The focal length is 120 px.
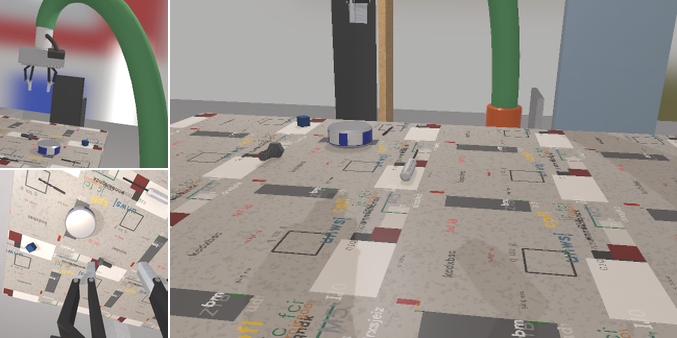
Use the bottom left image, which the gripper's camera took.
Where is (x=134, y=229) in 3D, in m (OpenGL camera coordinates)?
(0.153, 0.074, -0.361)

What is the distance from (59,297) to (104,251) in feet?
0.964

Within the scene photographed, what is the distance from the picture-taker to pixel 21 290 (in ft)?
1.706

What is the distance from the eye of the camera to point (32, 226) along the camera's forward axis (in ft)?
1.195

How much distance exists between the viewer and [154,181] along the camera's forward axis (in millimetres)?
290

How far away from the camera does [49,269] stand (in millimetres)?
455

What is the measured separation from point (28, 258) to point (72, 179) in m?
0.291

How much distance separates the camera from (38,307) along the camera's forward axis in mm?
2061

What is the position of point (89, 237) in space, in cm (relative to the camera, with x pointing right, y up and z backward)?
(1.9, 5.2, -37.9)

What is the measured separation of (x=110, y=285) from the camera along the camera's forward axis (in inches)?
19.48

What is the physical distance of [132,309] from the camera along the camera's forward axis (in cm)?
58.3

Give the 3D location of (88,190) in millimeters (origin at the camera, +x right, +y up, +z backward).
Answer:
(12, 163, -306)

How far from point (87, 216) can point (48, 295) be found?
388 mm

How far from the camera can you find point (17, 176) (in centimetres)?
29.5

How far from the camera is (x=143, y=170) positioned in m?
0.278

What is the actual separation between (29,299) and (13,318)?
217.3cm
